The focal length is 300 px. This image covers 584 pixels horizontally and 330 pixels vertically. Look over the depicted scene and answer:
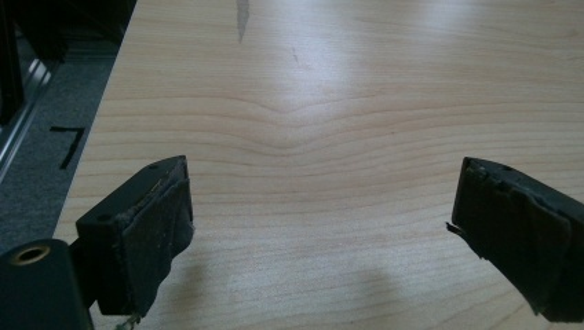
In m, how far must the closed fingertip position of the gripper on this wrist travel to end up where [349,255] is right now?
0.030

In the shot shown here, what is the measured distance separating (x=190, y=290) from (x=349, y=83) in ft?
0.463

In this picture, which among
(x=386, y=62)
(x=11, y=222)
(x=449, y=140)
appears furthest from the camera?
(x=11, y=222)

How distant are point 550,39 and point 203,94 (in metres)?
0.296

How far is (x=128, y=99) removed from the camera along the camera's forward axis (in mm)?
150

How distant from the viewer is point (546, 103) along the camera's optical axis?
0.197 meters

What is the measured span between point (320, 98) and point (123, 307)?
0.450 feet

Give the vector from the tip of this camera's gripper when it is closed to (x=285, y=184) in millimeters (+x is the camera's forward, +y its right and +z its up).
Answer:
(18, -12, -1)

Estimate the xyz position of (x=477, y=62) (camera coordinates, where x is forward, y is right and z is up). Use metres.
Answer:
(0.217, 0.136, 0.075)

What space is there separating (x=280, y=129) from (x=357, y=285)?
0.080 m

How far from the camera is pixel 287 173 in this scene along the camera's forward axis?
135 mm

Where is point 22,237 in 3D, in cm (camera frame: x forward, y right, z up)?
(73.1, -66.4, -17.8)

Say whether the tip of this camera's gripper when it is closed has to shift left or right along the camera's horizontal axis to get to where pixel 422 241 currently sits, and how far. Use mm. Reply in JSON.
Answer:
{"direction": "right", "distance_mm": 44}

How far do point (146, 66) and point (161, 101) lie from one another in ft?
0.100

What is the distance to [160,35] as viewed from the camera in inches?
7.36

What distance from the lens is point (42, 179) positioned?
32.49 inches

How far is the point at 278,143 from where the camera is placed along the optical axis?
145mm

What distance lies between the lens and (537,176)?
155 mm

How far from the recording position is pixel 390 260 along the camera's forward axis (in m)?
0.117

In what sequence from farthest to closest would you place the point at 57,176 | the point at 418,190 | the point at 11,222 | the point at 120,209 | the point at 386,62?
the point at 57,176 → the point at 11,222 → the point at 386,62 → the point at 418,190 → the point at 120,209

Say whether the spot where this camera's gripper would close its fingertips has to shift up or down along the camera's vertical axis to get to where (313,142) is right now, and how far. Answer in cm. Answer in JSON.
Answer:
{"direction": "up", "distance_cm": 1.9}

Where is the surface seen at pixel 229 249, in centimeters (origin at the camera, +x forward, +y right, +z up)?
(11.1, -2.3, -3.1)

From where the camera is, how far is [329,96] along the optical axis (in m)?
0.172

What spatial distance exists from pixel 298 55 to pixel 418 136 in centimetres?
9.0

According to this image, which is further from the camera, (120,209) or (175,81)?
(175,81)

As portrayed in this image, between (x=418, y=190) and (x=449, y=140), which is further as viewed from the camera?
(x=449, y=140)

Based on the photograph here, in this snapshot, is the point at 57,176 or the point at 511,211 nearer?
the point at 511,211
